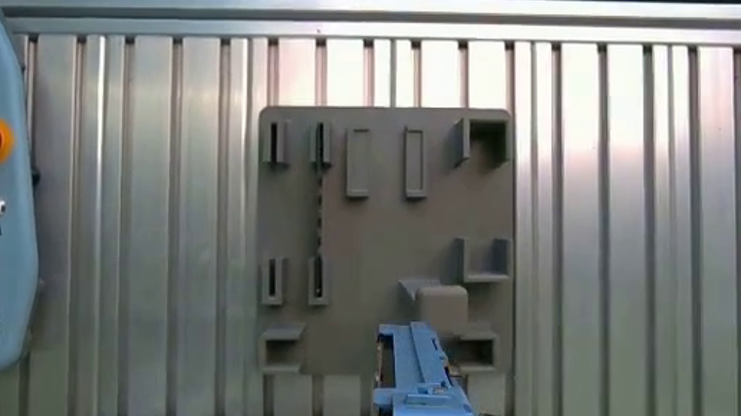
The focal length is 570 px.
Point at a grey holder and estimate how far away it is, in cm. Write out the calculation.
Location: (387, 204)
Edges: (259, 240), (513, 240)
Size in pixels = 513 - 259 = 254 px
True size ≈ 20.1 cm
Depth = focal length * true size / size in pixels = 570 * 20.1 / 254 = 45.1 cm
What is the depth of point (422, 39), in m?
0.477
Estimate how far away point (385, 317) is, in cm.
46.1
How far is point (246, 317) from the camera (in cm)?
46.3
